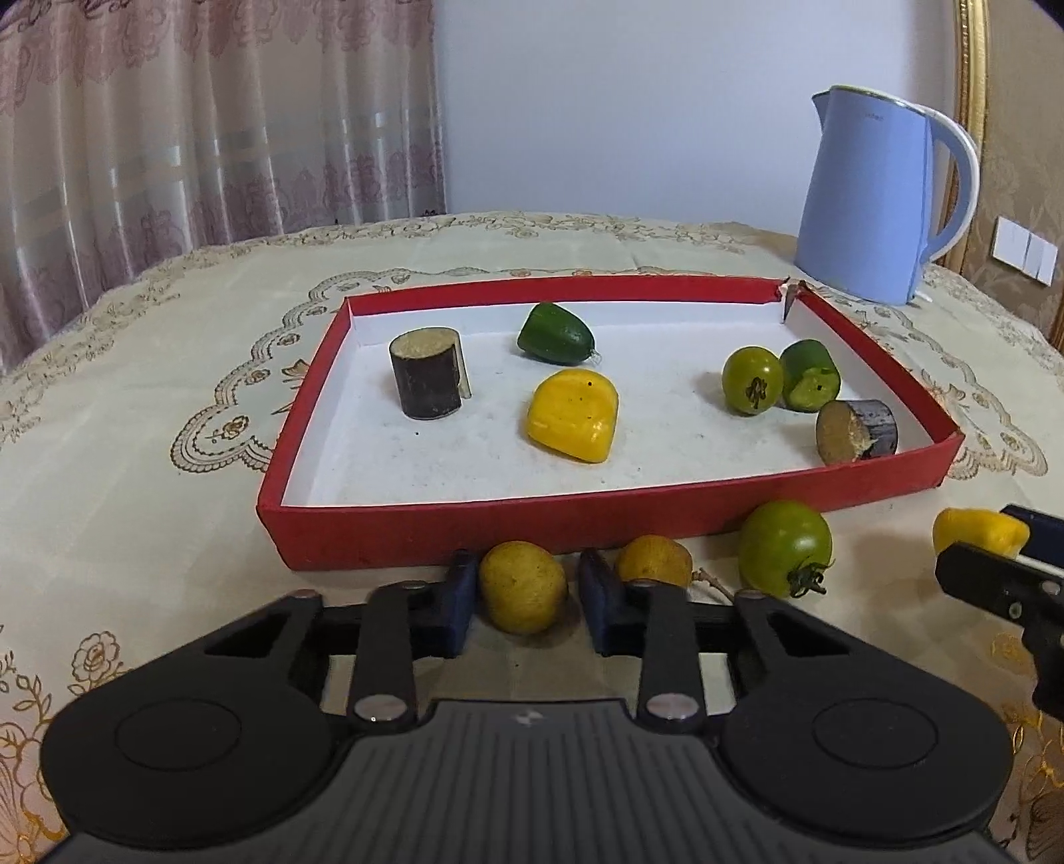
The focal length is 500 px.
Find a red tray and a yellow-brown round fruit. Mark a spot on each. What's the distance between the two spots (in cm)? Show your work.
Red tray: pixel (598, 516), depth ≈ 15.9 cm
Yellow-brown round fruit: pixel (522, 595), depth ≈ 13.3 cm
Offset in the image plane ≈ 3.0 cm
Depth offset = 15.9 - 13.3 = 2.6 cm
Straight-line distance = sqrt(offset in the image plane^2 + depth offset^2) = sqrt(3.0^2 + 2.6^2) = 4.0 cm
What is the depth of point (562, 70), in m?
0.971
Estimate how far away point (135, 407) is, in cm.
25.7
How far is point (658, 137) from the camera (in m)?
1.023
